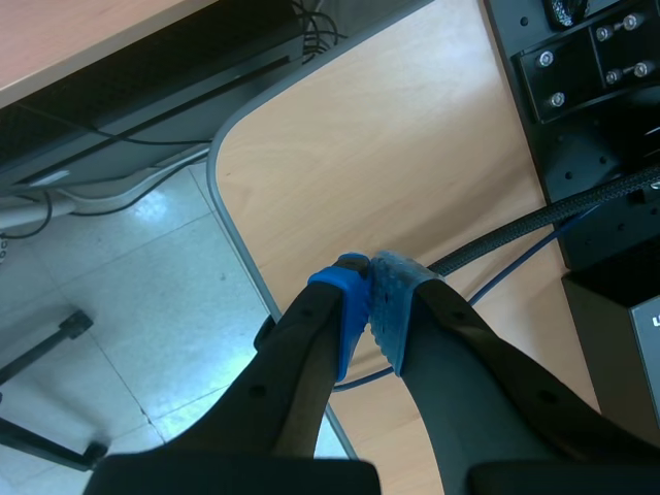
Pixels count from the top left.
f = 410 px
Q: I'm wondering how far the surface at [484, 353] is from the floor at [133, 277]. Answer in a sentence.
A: distance from the floor at [133, 277] to the surface at [484, 353] is roughly 45.0 in
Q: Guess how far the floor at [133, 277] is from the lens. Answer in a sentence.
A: The distance between the lens and the floor at [133, 277] is 42.2 in.
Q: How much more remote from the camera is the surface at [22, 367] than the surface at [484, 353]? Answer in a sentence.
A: Taking the surface at [484, 353] as the reference, the surface at [22, 367] is farther away by 36.6 in.
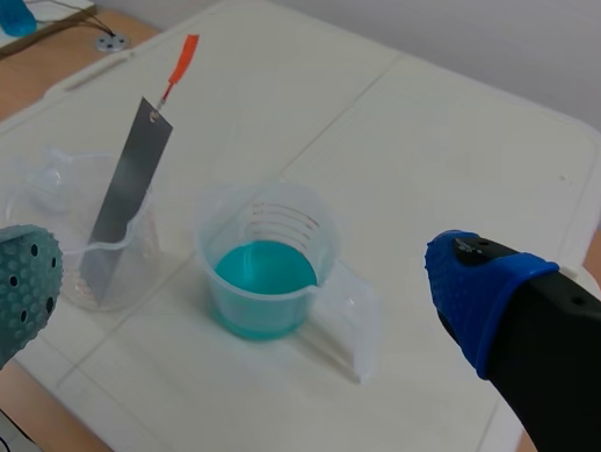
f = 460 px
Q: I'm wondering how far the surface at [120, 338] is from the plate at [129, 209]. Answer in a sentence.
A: distance from the plate at [129, 209] to the surface at [120, 338] is roughly 3.8 in
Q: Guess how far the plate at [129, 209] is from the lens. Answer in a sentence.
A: The distance between the lens and the plate at [129, 209] is 12.0 in.
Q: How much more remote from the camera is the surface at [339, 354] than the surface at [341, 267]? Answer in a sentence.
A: Taking the surface at [341, 267] as the reference, the surface at [339, 354] is farther away by 1.9 in.
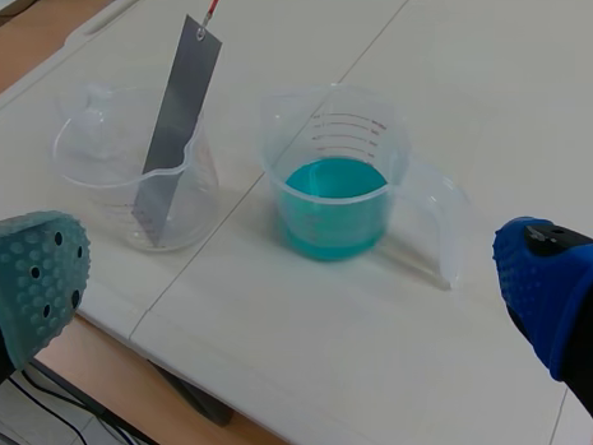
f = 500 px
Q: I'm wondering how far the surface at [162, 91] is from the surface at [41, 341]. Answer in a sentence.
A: distance from the surface at [41, 341] to the surface at [162, 91] is roughly 10.9 in
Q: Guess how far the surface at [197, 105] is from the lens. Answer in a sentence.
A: The distance between the lens and the surface at [197, 105] is 12.2 in.
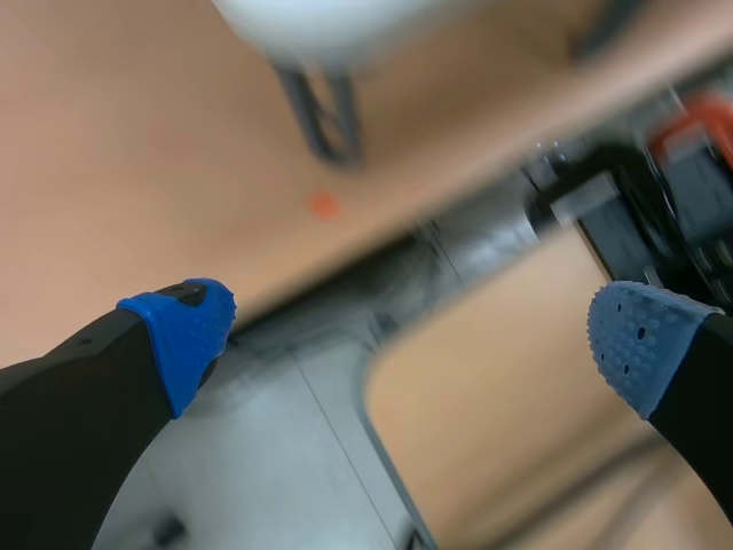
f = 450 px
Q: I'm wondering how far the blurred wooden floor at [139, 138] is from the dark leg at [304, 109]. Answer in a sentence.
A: distance from the dark leg at [304, 109] to the blurred wooden floor at [139, 138] is roughly 8.2 in
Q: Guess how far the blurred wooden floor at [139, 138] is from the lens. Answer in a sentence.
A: The distance between the lens and the blurred wooden floor at [139, 138] is 16.5 in.
